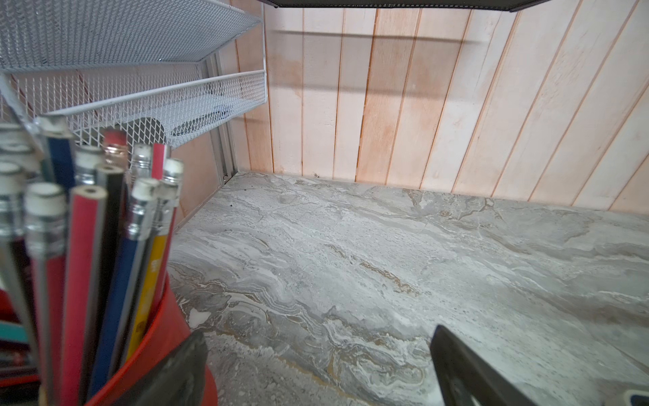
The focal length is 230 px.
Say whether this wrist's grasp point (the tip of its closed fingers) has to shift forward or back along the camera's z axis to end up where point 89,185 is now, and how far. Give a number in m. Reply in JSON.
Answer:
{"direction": "back", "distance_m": 0.028}

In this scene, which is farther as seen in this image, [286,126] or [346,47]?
[286,126]

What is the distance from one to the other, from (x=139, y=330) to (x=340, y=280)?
0.196 m

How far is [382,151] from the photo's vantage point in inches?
17.30

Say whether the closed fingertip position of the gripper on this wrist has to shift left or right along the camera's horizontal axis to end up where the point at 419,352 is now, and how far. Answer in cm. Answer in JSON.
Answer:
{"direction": "right", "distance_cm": 9.0}

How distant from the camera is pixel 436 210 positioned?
0.380 metres

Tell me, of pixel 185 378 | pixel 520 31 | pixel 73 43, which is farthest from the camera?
pixel 520 31

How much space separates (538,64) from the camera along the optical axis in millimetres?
344

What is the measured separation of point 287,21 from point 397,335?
1.429 ft

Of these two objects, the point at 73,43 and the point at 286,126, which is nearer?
the point at 73,43

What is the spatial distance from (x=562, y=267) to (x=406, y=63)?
0.344 metres

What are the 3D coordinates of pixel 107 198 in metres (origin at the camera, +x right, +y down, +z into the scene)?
(-0.067, -0.003, 0.072)

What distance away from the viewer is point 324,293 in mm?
246

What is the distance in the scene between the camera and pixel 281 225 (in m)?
0.335

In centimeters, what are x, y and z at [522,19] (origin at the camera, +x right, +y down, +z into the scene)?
(29.0, -25.1, 32.3)

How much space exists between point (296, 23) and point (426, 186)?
35.9 cm

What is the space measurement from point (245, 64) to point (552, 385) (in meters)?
0.536

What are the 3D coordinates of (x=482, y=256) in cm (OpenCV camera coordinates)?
(21.5, 6.0, 29.9)

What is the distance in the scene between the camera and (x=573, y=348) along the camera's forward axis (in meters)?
0.209

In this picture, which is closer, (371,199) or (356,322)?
(356,322)

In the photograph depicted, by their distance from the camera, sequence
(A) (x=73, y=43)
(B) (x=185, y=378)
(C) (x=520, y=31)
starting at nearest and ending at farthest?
(B) (x=185, y=378)
(A) (x=73, y=43)
(C) (x=520, y=31)

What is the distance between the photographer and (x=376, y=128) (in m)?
0.421

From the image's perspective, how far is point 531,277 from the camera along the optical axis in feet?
0.898

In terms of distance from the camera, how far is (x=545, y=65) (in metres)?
0.343

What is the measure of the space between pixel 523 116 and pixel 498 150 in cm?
5.8

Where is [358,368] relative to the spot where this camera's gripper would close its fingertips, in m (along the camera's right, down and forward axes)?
(0.034, 0.075, 0.095)

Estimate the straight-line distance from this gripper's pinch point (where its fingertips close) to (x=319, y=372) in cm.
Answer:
11.9
